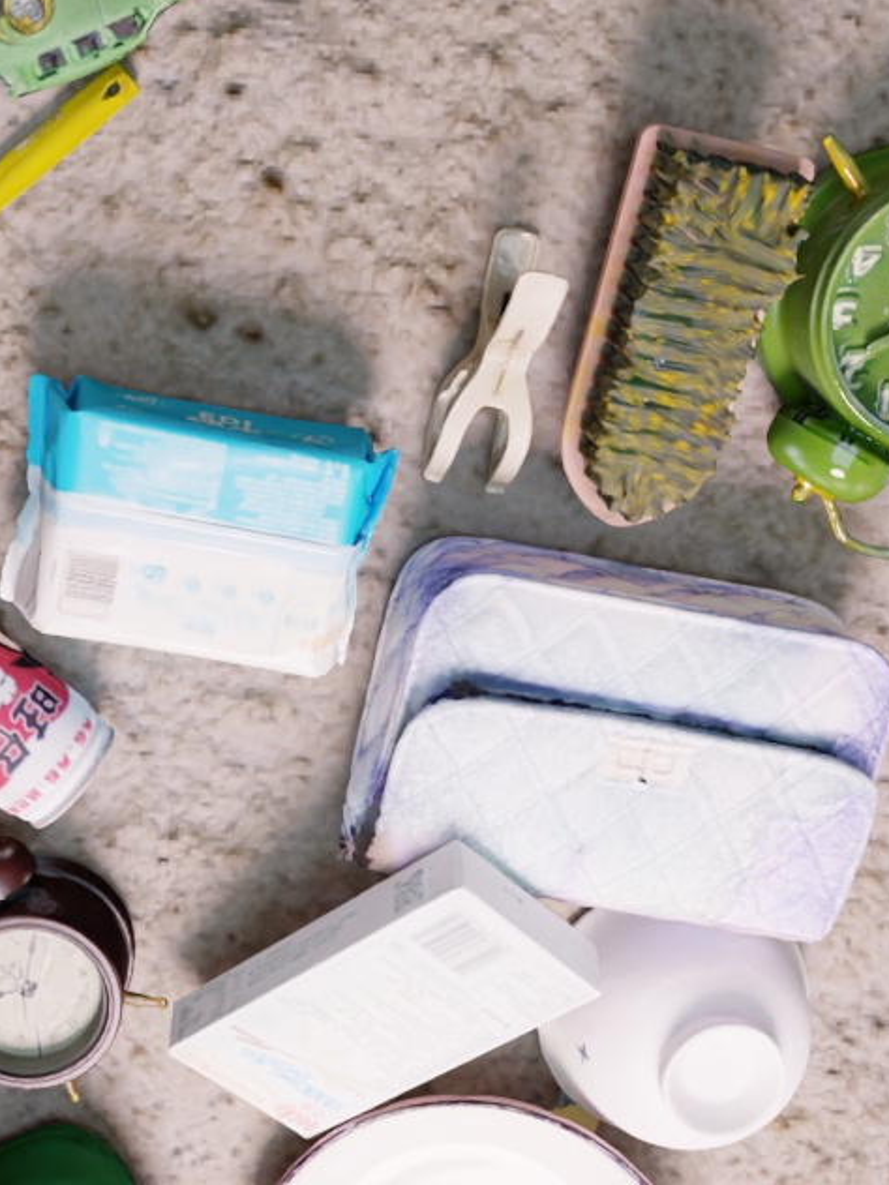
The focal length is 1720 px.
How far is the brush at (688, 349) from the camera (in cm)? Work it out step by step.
Opposite edges: (728, 139), (624, 527)
Real size across the view ≈ 14.7 cm
Size in pixels = √((728 − 624)² + (527 − 139)²) = 402 px
Distance = focal length × real size ÷ size in pixels = 1720 × 14.7 ÷ 402 = 62.9 cm
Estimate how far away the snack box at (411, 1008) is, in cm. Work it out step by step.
Opposite edges: (207, 1079), (545, 907)
Real size across the view ≈ 15.0 cm
Size in pixels = √((545 − 207)² + (1079 − 907)²) = 379 px
Distance = focal length × real size ÷ size in pixels = 1720 × 15.0 ÷ 379 = 68.1 cm
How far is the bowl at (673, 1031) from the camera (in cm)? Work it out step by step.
Opposite edges: (537, 1031), (811, 1031)
Real size across the view ≈ 11.2 cm
Size in pixels = 811 − 537 = 274 px
Distance = focal length × real size ÷ size in pixels = 1720 × 11.2 ÷ 274 = 70.3 cm
